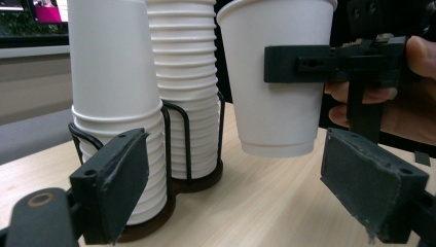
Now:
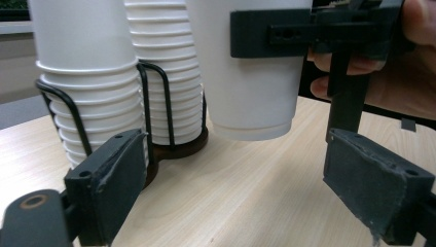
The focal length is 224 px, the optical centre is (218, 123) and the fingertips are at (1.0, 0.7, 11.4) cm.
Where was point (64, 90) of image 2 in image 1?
[95, 136]
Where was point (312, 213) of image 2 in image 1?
out of view
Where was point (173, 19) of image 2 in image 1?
[196, 63]
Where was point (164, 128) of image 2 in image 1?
[182, 163]
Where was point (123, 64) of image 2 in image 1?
[150, 110]
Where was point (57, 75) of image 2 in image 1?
[90, 122]
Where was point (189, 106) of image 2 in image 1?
[206, 143]
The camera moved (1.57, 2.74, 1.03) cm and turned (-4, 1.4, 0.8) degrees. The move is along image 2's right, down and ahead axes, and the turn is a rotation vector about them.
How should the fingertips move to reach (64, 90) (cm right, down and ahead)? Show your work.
Match in image 1: (95, 136)
Lens distortion: small
With the camera's turn undone = (95, 136) rotated by (4, -1.4, -0.8) degrees = (88, 122)
Shift in y = 122 - 90 = 32 px
Pixels from centre = 122 - 123 = -1 px
Depth = (focal length * move down - pixels from centre * move ahead) / shift = (224 * 2.74 - (-1) * 1.03) / 32 = (613.76 - (-1.03)) / 32 = 614.79 / 32 = 19.2 cm
Right of the camera = (x - centre x) * depth / focal length = (64 - 218) * 19.2 / 224 = -13.2 cm
Down from the camera = (y - centre y) * depth / focal length = (90 - 123) * 19.2 / 224 = -2.8 cm
From the fingertips = (right, down, depth) - fingertips = (-13.2, -2.8, 19.2) - (1.0, 0.7, 11.4) = (-14.2, -3.5, 7.8) cm
Would the fingertips close on that exact spot? no
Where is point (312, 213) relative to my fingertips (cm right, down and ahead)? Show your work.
Match in image 1: out of view, so can't triangulate
Depth ≈ 23.6 cm
Right of the camera = (x - centre x) * depth / focal length = (312 - 218) * 23.6 / 224 = 9.9 cm
Down from the camera = (y - centre y) * depth / focal length = (213 - 123) * 23.6 / 224 = 9.5 cm
From the fingertips = (right, down, depth) - fingertips = (9.9, 9.5, 23.6) - (1.0, 0.7, 11.4) = (8.9, 8.8, 12.2) cm
Would the fingertips close on that exact spot? no
